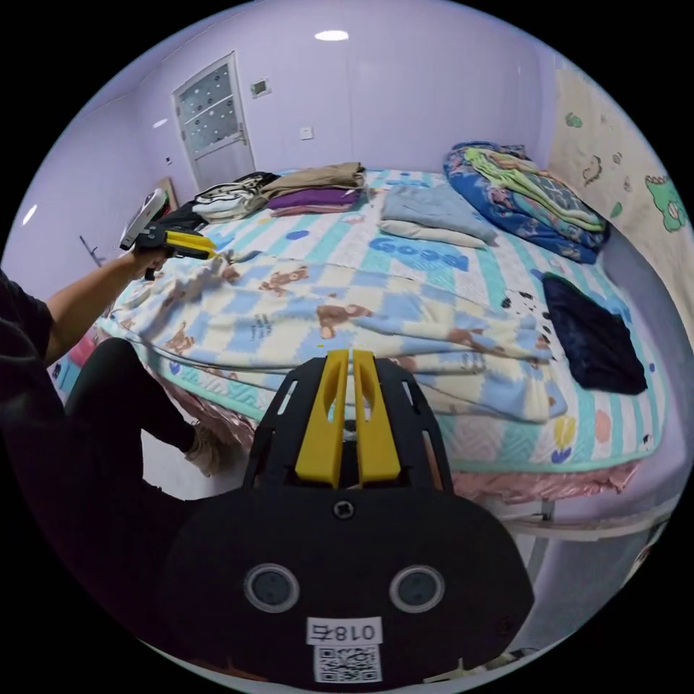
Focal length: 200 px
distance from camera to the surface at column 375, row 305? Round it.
~0.35 m
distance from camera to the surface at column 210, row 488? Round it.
~0.67 m
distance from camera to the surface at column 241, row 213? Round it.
~0.70 m
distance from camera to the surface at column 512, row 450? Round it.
~0.22 m
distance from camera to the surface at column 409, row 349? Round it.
~0.29 m
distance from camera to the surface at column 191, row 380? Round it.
~0.34 m
